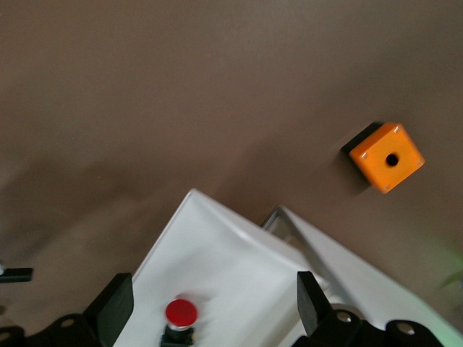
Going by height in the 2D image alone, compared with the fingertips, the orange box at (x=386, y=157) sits higher.
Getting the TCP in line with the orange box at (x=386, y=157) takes 24.3 cm right and 5.6 cm up.
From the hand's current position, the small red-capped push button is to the left.
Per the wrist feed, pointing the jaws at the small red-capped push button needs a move down.
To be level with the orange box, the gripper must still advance 25.8 cm.
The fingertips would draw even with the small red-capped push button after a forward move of 15.1 cm.
